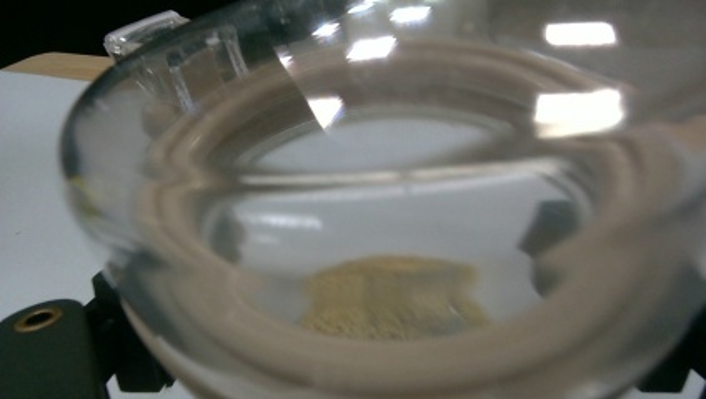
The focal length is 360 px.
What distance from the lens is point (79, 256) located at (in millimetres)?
175

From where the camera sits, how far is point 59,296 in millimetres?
159

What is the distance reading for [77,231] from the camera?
189 mm

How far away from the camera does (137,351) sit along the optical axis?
63 millimetres

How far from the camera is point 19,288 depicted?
0.164 metres

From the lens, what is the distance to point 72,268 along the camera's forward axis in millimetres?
170

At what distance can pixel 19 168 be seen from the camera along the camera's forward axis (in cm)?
24.0

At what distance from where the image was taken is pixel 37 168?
23.7cm

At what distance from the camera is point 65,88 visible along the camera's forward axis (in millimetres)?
331

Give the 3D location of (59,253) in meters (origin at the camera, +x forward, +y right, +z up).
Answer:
(0.178, -0.145, -0.027)
